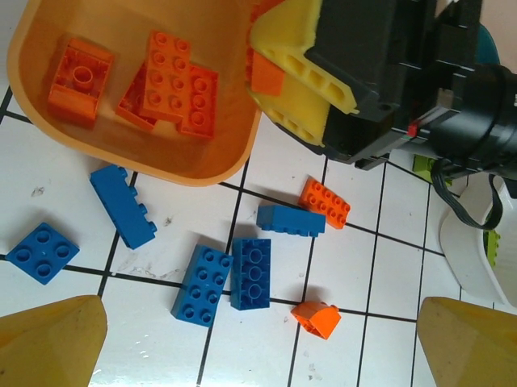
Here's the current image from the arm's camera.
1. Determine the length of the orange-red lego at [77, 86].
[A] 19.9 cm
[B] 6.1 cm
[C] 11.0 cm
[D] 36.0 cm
[B]
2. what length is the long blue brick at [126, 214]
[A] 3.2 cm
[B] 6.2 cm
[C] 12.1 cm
[B]
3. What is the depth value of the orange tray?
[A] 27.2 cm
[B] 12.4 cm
[A]
